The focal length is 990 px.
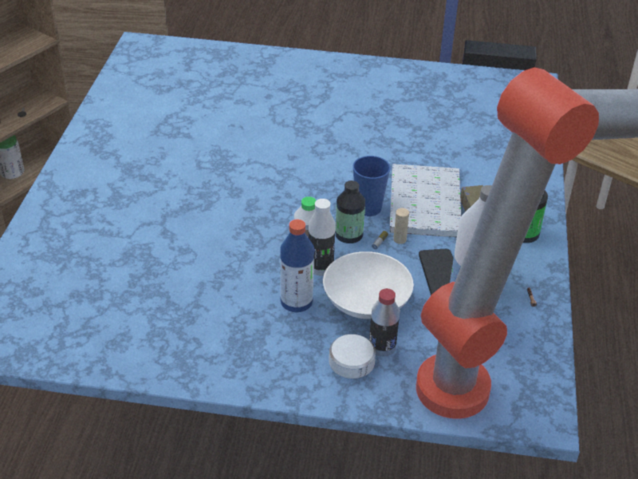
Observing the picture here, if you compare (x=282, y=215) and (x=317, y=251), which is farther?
(x=282, y=215)

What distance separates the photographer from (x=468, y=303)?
161.0 cm

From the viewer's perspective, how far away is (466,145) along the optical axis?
236.2 cm

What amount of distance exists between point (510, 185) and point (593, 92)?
0.614ft

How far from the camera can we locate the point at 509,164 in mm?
1483

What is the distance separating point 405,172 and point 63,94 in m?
1.381

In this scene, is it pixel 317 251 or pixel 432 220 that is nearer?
pixel 317 251

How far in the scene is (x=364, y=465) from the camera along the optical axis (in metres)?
2.669

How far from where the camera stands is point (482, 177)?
2.269 metres

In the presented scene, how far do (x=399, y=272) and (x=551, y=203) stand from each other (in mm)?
446

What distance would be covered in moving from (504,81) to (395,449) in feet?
3.384

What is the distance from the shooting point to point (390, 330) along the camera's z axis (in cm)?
180.7

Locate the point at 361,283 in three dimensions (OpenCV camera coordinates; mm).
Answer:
(86, 89, 1990)

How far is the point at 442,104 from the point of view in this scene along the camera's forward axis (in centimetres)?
249.4

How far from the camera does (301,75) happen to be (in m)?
2.581

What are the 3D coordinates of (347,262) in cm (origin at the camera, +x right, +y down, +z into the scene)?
(5.7, 4.6, 199.1)

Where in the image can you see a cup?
(372,181)

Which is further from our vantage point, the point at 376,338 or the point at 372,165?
the point at 372,165
